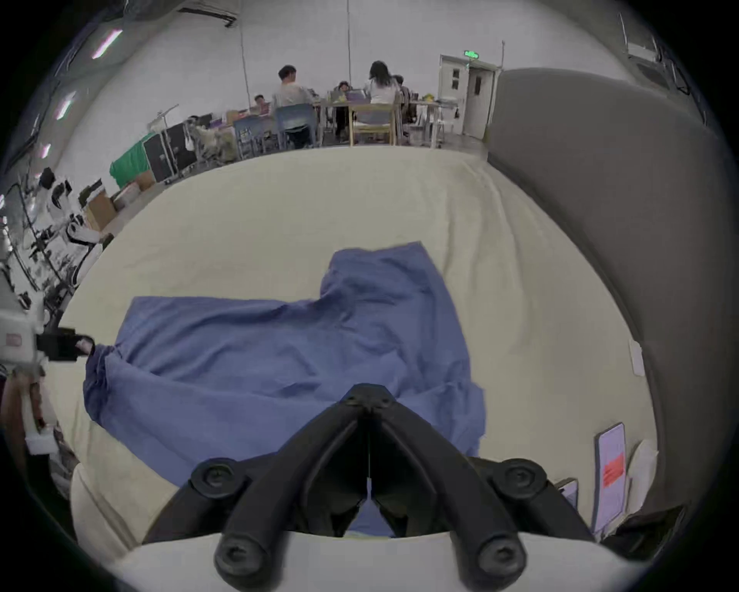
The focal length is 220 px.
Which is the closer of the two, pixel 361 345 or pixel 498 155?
pixel 361 345

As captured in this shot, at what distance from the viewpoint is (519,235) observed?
410mm

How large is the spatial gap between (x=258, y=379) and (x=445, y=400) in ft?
0.69

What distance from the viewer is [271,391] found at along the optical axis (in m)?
0.21

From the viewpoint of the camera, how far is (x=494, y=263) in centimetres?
35.0

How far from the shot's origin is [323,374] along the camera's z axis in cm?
22.8

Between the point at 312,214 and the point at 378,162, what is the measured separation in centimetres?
44.5

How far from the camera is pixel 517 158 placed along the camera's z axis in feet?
2.00

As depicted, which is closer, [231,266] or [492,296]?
[492,296]

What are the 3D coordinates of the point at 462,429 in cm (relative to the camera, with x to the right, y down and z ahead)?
(9.4, 13.4, 18.3)

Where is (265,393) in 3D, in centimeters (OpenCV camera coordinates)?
(-11.5, 10.9, 21.2)

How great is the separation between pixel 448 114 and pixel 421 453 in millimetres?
3615

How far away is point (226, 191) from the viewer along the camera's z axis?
63.2 centimetres

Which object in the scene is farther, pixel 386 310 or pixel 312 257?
pixel 312 257

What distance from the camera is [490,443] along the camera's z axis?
17.6 centimetres

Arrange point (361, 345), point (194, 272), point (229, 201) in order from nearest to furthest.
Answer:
point (361, 345), point (194, 272), point (229, 201)

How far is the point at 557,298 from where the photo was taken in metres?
0.30

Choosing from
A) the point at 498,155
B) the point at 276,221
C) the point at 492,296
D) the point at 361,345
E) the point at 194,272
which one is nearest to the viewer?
the point at 361,345

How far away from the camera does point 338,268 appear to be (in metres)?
0.33

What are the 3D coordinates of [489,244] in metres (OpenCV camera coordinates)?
(0.236, -0.101, 0.383)

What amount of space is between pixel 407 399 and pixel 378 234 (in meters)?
0.30

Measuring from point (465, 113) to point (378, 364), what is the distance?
6.81 m

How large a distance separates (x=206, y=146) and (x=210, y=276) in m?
3.87
